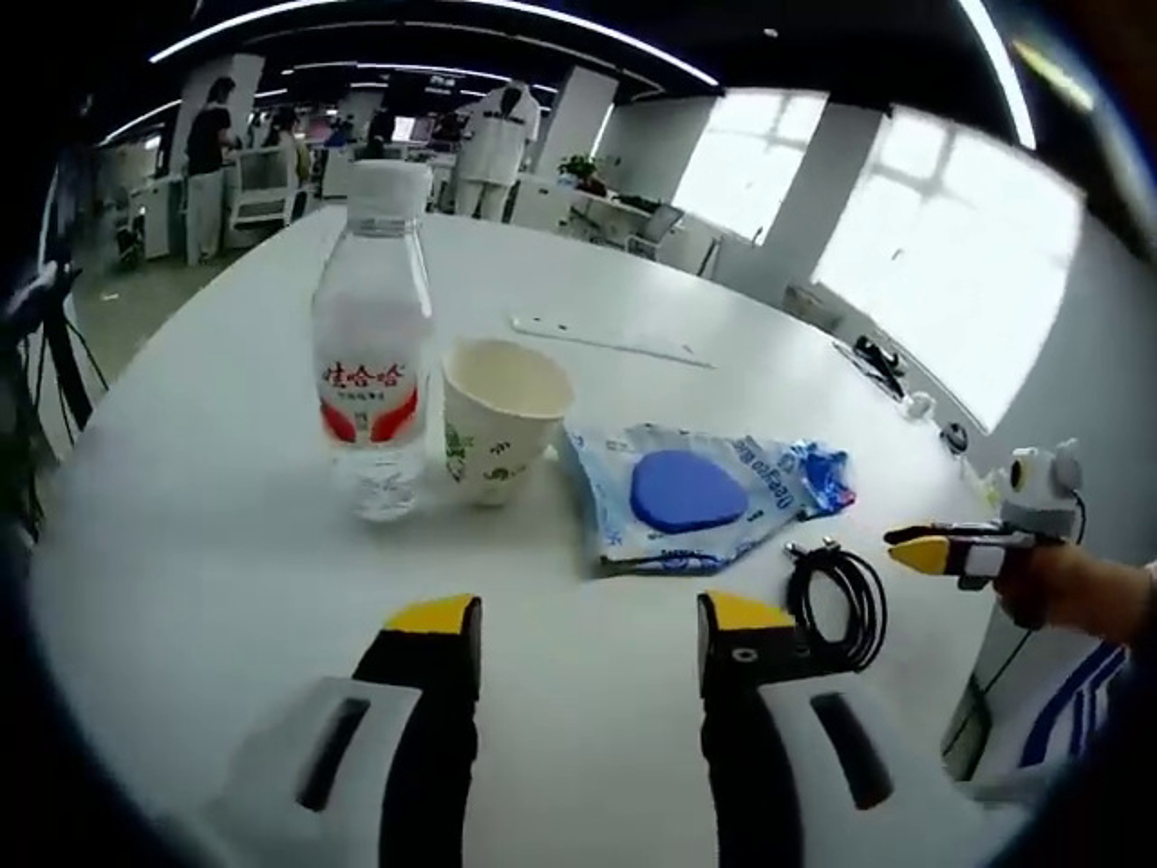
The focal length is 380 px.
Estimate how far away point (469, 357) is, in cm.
20.1
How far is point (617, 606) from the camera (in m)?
0.20
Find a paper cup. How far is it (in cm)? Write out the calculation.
Position in the image: (508, 393)
Edges: (507, 342), (507, 501)
Size in the image = 501 - 342 = 159 px
Actual size ~ 9.3 cm
Distance = focal length * actual size / size in the image = 380 * 9.3 / 159 = 22.2 cm
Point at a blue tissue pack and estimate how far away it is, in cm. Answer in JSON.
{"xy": [789, 483], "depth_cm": 32.2}
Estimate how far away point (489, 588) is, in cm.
18.4
